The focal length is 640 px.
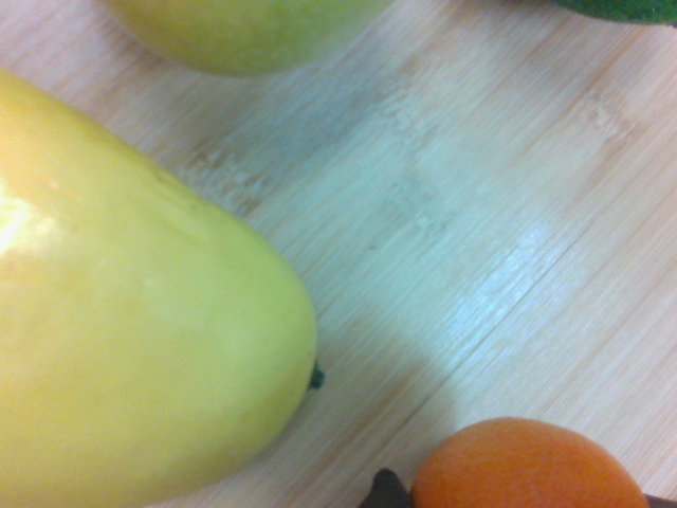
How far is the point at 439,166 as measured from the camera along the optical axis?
16.8 cm

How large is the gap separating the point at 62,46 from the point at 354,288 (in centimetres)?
8.6

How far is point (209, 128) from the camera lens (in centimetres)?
14.8

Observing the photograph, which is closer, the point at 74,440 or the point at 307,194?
the point at 74,440

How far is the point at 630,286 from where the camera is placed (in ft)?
0.62

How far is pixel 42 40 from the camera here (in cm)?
13.6

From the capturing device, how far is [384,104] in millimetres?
162

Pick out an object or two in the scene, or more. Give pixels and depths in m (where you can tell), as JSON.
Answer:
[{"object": "tangerine", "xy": [524, 466]}, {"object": "large yellow fruit", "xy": [128, 350], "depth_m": 0.096}, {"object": "green apple", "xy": [244, 25]}]

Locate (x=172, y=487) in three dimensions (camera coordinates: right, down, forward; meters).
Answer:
(-0.028, 0.041, 0.110)

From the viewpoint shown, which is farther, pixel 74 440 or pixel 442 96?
pixel 442 96

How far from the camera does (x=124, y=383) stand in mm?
97

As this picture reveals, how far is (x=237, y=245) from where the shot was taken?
0.364 ft

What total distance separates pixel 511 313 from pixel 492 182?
0.04m

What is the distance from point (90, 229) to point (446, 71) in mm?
106

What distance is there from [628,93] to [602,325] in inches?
2.64

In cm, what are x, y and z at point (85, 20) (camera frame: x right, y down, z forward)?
(-5.4, -4.9, 13.8)

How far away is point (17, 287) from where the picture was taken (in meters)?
0.09
